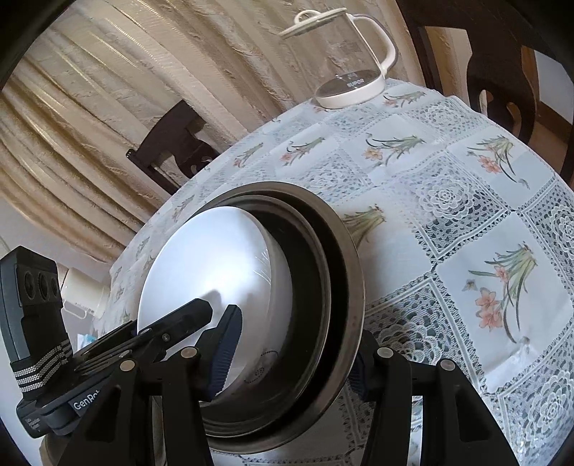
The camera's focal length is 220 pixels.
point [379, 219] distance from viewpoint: 18.6 centimeters
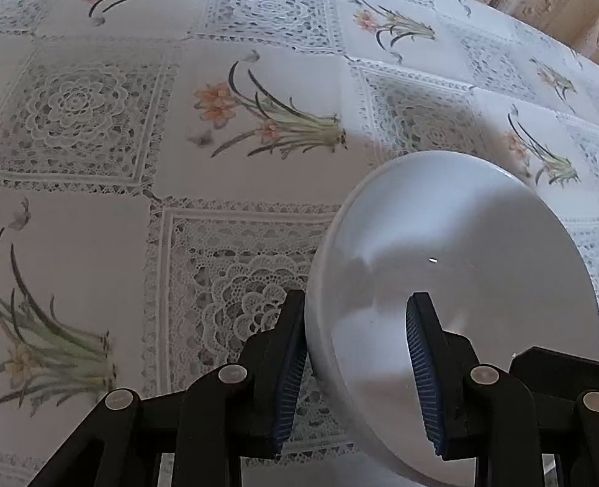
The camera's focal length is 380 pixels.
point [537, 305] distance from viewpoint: 13.5 centimeters
